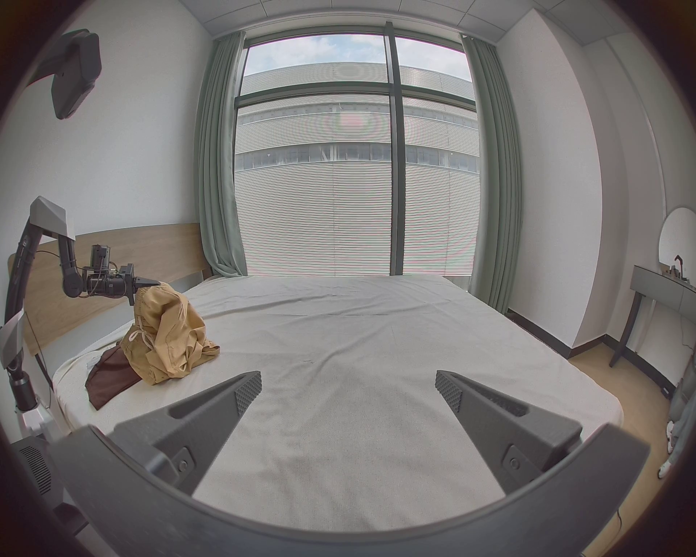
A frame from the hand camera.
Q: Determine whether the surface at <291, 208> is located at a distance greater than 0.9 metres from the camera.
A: yes
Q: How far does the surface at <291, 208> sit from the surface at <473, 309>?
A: Best guess: 144.4 centimetres.
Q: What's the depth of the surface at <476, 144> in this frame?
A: It's 121.9 centimetres away.
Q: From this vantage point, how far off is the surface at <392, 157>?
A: Roughly 131.9 centimetres from the viewpoint.
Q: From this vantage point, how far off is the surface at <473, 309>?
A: 82.7 centimetres or so.
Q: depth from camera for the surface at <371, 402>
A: Its depth is about 38.2 centimetres.
